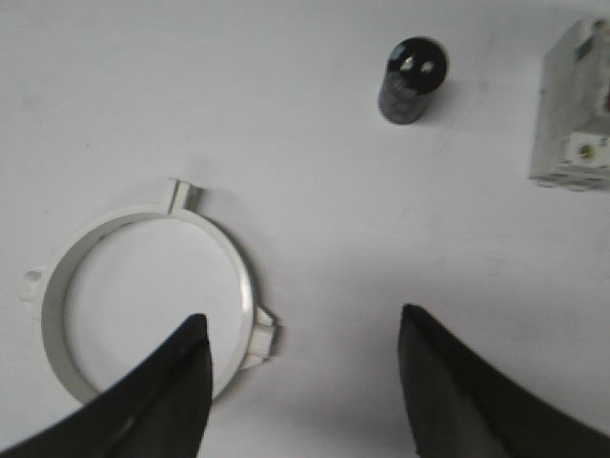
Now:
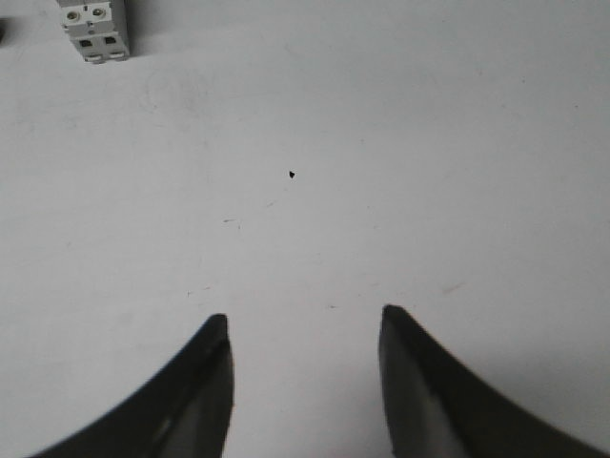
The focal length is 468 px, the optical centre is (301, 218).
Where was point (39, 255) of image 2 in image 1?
hidden
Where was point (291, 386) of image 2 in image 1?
out of view
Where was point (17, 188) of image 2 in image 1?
hidden
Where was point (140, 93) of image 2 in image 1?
[592, 247]
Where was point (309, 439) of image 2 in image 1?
out of view
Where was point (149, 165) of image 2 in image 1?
[587, 362]
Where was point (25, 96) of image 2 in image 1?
[440, 208]
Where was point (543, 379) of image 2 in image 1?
out of view
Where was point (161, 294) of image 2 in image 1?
out of view
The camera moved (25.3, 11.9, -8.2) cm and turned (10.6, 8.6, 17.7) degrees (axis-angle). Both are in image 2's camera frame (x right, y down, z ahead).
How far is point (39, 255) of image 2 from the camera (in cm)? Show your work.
Same point in image 1: hidden, so can't triangulate
Estimated depth: about 32.3 cm
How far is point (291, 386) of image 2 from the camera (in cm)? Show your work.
Same point in image 1: out of view, so can't triangulate
Estimated depth: about 30.2 cm
